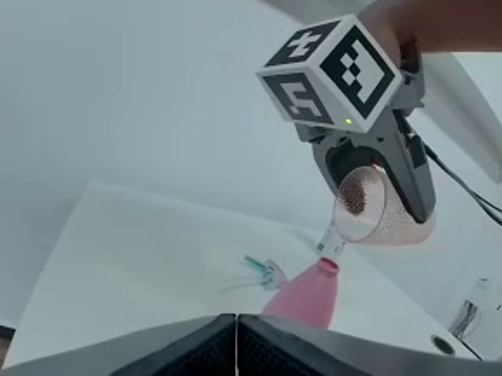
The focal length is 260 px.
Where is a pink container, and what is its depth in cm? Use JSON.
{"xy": [307, 293], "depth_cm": 26.1}
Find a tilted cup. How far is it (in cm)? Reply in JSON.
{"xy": [386, 205], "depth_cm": 23.1}
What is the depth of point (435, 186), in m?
1.016
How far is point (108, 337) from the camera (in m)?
0.240
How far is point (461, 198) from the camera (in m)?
1.132
